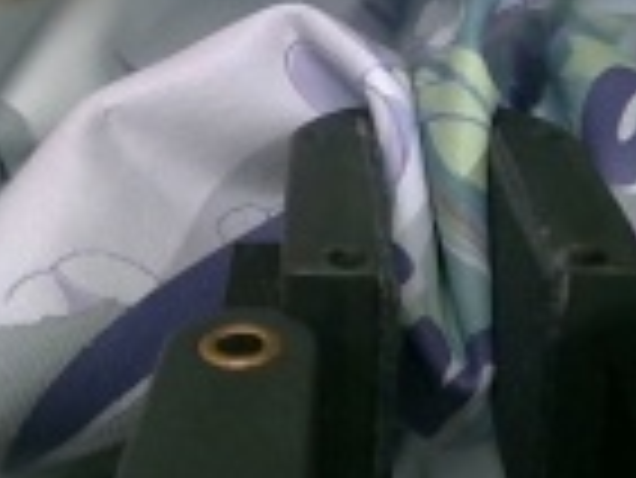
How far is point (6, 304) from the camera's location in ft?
0.289

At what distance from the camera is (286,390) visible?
0.215ft

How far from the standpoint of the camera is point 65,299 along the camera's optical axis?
0.296 ft

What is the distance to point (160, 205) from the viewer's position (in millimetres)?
93

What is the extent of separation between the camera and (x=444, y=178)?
0.090 meters

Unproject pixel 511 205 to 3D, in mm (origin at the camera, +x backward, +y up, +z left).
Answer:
(-83, 3, -16)

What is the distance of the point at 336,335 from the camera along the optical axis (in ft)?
0.249

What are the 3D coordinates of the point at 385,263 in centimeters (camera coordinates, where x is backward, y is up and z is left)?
(-7.8, -0.2, -0.5)

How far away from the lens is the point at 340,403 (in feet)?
0.256

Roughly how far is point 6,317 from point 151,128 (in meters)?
0.021

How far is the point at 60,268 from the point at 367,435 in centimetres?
3.2

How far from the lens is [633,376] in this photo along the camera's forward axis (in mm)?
74

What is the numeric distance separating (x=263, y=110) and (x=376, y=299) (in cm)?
2.7

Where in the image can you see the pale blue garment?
[633,155]
